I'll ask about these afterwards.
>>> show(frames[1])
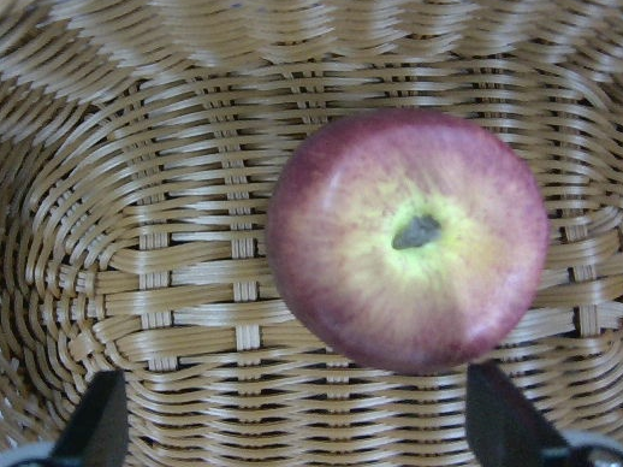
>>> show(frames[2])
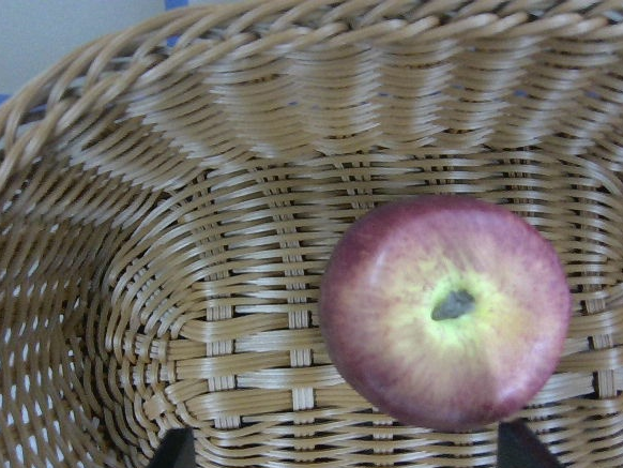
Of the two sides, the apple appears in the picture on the right.
